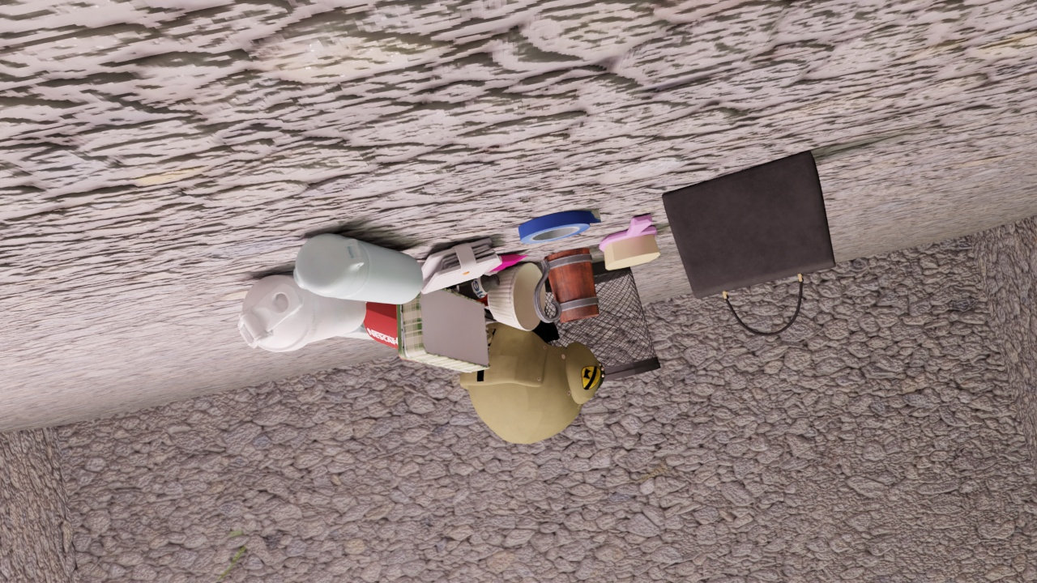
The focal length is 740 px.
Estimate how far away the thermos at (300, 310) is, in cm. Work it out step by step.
Opposite edges: (243, 299), (357, 330)
Actual span parallel to the image plane ≈ 15.4 cm
Apparent span = √((357 - 243)² + (330 - 299)²) = 118 px
Depth = focal length × actual span / apparent span = 740 × 15.4 / 118 = 96.6 cm
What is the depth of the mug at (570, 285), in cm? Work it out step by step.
Opposite edges: (567, 250), (567, 322)
Actual span parallel to the image plane ≈ 12.0 cm
Apparent span = 322 - 250 = 72 px
Depth = focal length × actual span / apparent span = 740 × 12.0 / 72 = 123.3 cm
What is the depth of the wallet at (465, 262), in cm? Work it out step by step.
Opposite edges: (421, 290), (501, 263)
Actual span parallel to the image plane ≈ 11.3 cm
Apparent span = √((501 - 421)² + (290 - 263)²) = 84 px
Depth = focal length × actual span / apparent span = 740 × 11.3 / 84 = 99.5 cm
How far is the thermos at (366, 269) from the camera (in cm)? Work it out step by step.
Opposite edges: (297, 256), (421, 288)
Actual span parallel to the image plane ≈ 14.3 cm
Apparent span = √((421 - 297)² + (288 - 256)²) = 128 px
Depth = focal length × actual span / apparent span = 740 × 14.3 / 128 = 82.7 cm
